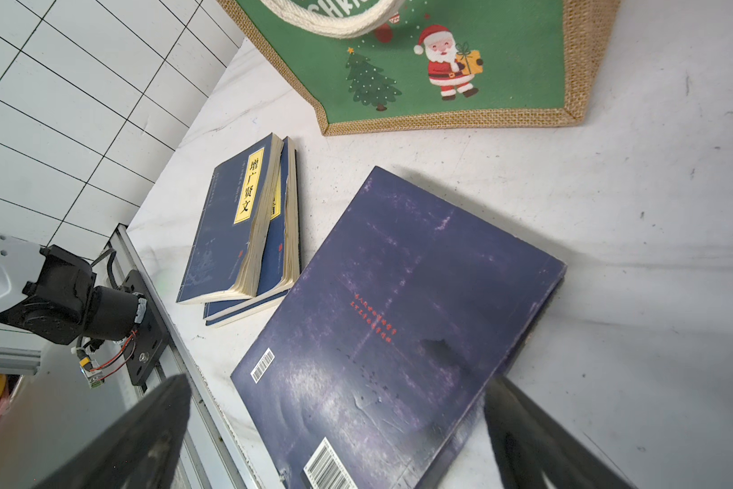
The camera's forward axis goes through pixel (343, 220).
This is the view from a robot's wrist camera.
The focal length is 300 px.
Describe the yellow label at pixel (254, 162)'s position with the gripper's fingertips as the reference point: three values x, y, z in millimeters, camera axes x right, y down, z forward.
[-101, -116, 276]

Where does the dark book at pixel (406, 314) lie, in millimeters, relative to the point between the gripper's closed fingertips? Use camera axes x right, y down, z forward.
[46, 7, 103]

